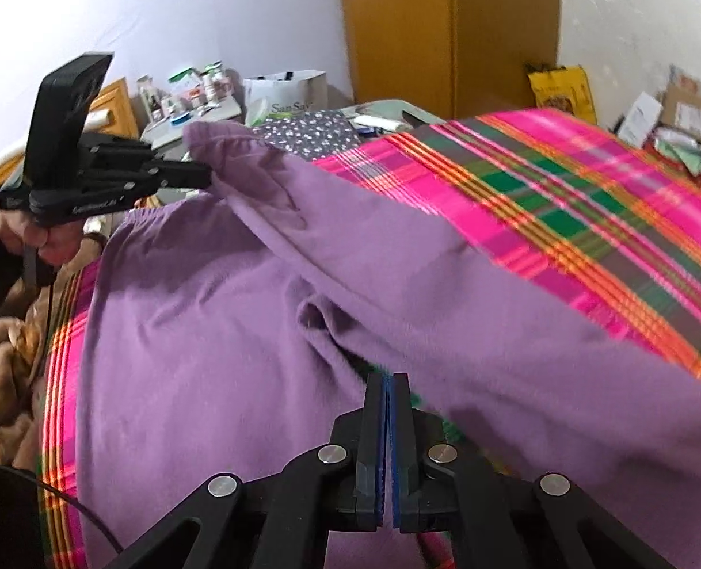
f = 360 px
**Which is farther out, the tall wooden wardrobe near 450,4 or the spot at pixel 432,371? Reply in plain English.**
It's the tall wooden wardrobe near 450,4.

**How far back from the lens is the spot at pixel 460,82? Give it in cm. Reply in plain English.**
It's roughly 98.6 cm from the lens.

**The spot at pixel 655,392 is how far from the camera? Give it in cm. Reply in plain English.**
Close to 12.9 cm.

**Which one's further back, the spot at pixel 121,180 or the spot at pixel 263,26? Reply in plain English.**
The spot at pixel 263,26 lies farther out.

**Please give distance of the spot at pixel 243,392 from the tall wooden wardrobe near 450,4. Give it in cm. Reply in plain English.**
Best guess: 114.1 cm.

